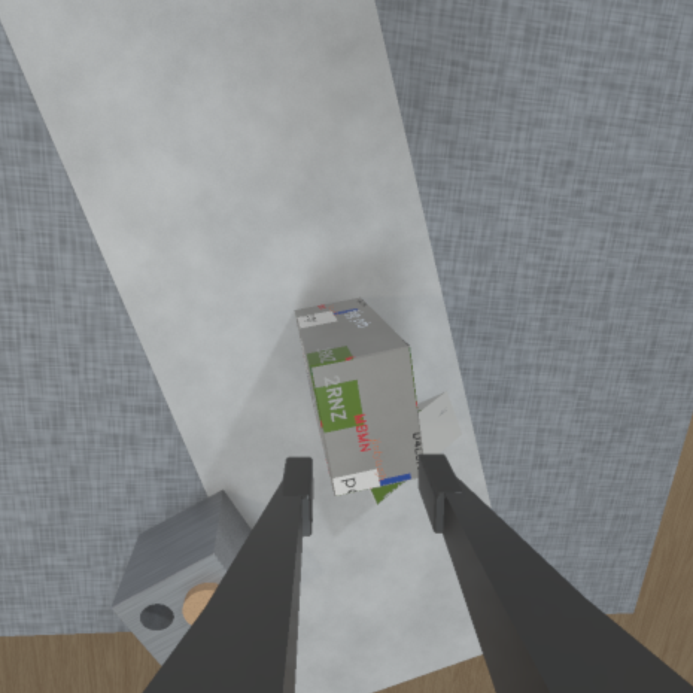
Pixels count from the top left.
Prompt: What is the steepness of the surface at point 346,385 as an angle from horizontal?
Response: 0 degrees

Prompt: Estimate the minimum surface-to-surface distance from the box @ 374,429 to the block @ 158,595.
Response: 0.10 meters

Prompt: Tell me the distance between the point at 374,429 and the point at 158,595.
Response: 0.19 meters

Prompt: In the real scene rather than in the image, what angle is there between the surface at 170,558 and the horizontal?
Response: 90 degrees

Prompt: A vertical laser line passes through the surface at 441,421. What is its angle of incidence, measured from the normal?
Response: 25 degrees

